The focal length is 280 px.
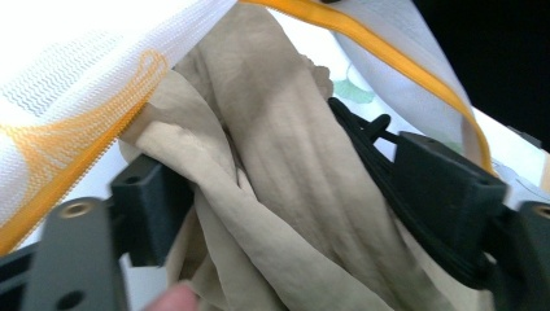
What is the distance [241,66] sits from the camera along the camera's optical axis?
104 mm

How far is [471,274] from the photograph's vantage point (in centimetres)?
7.1

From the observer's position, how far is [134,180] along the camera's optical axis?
0.073m

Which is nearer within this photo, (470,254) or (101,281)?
(101,281)

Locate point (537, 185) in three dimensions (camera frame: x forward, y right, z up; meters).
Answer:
(0.260, 0.244, -0.028)

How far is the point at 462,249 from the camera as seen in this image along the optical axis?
0.074 metres

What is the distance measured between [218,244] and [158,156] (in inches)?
1.24

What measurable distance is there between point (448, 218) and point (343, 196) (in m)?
0.029

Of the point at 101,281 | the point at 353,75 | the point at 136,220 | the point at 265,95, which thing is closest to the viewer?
the point at 101,281

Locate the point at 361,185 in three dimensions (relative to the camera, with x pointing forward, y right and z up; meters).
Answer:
(0.089, 0.027, -0.010)

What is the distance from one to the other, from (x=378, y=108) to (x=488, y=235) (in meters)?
0.216

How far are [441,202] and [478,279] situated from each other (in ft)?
0.068

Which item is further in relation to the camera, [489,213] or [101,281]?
[489,213]

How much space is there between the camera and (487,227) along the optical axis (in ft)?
0.242

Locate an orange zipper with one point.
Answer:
(389, 52)

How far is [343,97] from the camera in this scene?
27.0 centimetres

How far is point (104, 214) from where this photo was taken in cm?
6.5

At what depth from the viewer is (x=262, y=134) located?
0.321 feet

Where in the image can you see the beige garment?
(292, 161)
